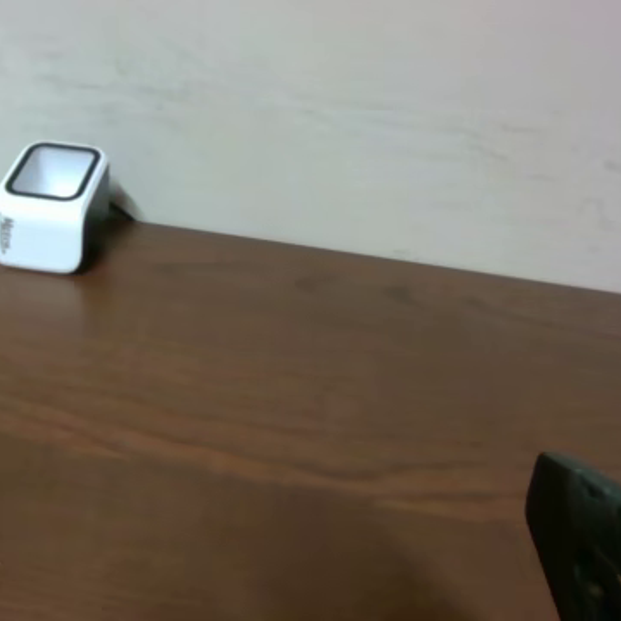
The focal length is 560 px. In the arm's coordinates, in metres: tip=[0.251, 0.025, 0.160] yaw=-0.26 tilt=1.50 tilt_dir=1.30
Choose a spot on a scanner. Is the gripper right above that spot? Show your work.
Scanner: pixel (49, 206)
Where the gripper would land: below the picture
Error right in the picture ≈ -0.154 m
Error up in the picture ≈ 0.393 m
Picture right, in the arm's axes = (cos(yaw), sin(yaw)) = (cos(-0.26), sin(-0.26)) = (0.966, -0.257)
Picture up, in the arm's axes = (-sin(yaw), cos(yaw)) = (0.257, 0.966)
Move = error right · picture right + error up · picture up = -0.154 · (0.966, -0.257) + 0.393 · (0.257, 0.966) = (-0.048, 0.419) m
Target = tip + move = (0.251, 0.025) + (-0.048, 0.419) = (0.203, 0.444) m
Distance to move = √((-0.048)² + 0.419²) = 0.422 m
Lined up (within 0.02 m)? 0.422 ≥ 0.02, so no
